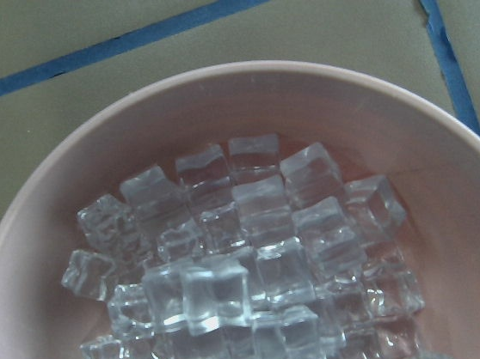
<question>What's the camera's distance to the ice @ (311, 173)?
(A) 0.09 m
(B) 0.18 m</question>
<answer>B</answer>
<question>Planning a pinch grasp: is the ice @ (311, 173) narrower than the 0.05 m finger gap?
(A) No
(B) Yes</question>
<answer>B</answer>
